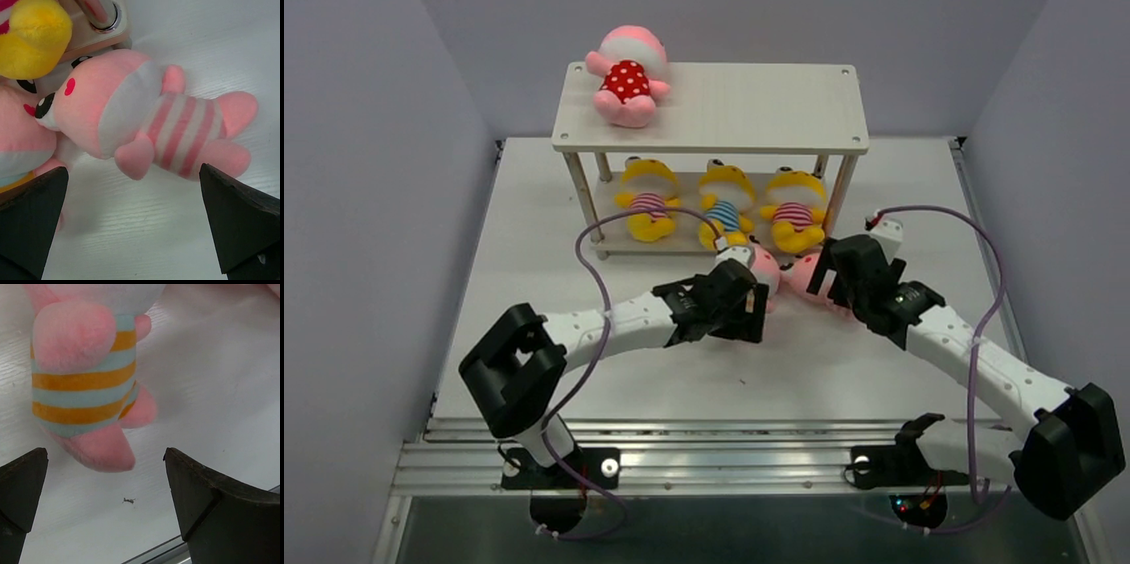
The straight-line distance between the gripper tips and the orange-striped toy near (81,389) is 49 millimeters.
